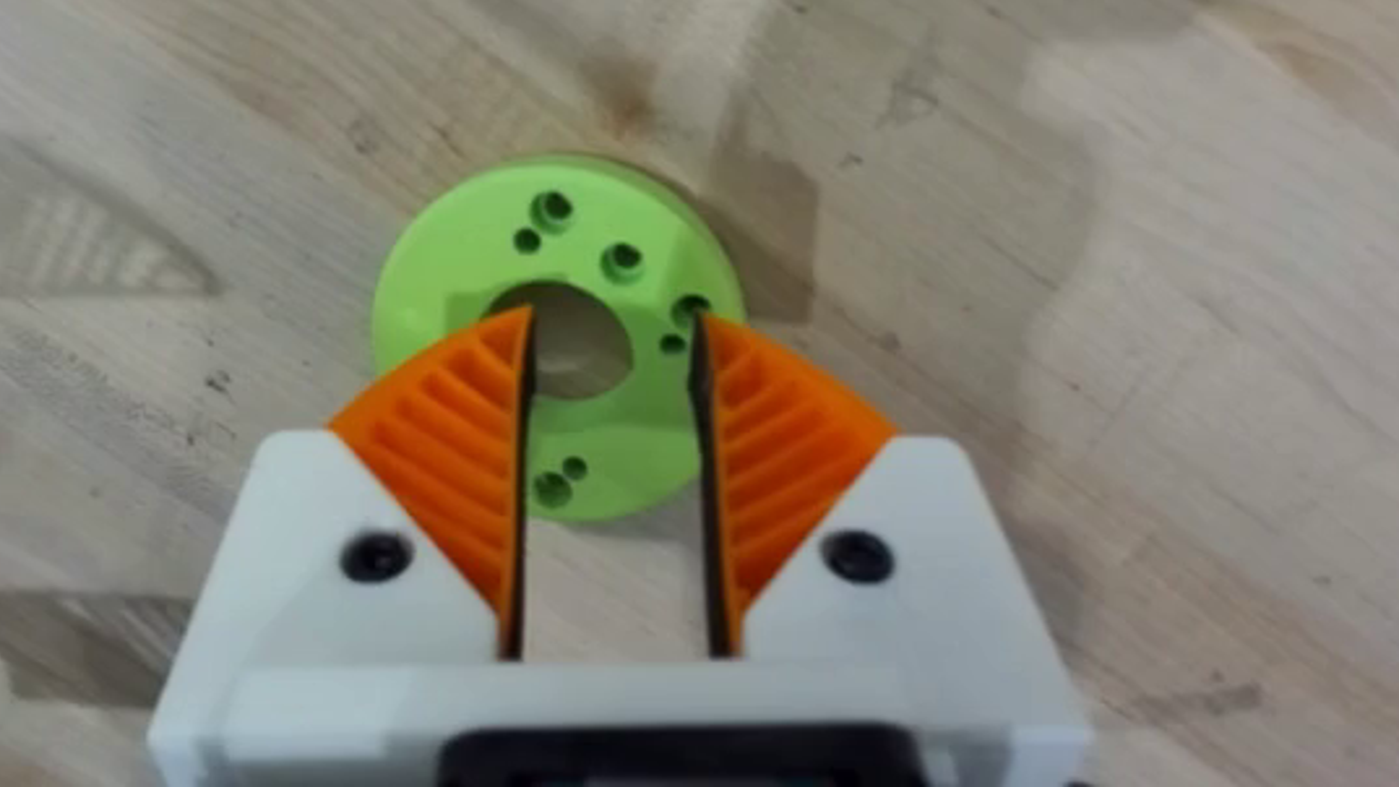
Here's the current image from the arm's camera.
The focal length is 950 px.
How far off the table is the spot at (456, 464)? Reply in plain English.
Its height is 110 mm.
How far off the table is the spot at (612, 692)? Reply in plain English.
Its height is 150 mm.
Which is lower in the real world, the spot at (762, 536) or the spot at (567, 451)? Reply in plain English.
The spot at (567, 451) is lower.
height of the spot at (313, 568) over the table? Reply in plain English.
Its height is 132 mm.
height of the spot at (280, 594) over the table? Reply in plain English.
Its height is 137 mm.
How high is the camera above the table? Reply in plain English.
It's 219 mm up.
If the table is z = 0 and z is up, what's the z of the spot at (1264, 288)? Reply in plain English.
It's 0 mm up.
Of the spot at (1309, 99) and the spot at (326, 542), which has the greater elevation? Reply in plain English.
It's the spot at (326, 542).
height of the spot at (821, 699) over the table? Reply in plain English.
It's 148 mm up.
